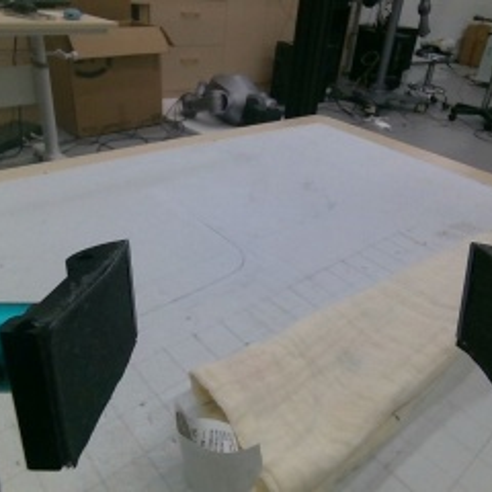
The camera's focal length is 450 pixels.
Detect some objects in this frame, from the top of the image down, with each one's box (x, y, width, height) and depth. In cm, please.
1. wooden drawer cabinet: [139, 0, 158, 96]; 289.6 cm
2. cardboard box: [47, 25, 121, 112]; 225.5 cm
3. gray metallic machine part: [182, 74, 95, 51]; 248.7 cm

